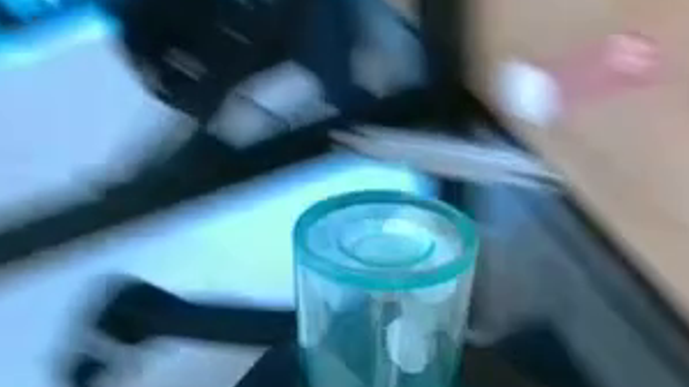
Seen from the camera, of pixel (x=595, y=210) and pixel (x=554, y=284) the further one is pixel (x=554, y=284).
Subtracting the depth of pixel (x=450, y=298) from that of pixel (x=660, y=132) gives 28.5 centimetres.
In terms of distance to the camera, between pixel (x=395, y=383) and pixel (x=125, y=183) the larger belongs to pixel (x=125, y=183).
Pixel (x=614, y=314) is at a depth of 47.7 centimetres.
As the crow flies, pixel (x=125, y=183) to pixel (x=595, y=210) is 31.3 centimetres.
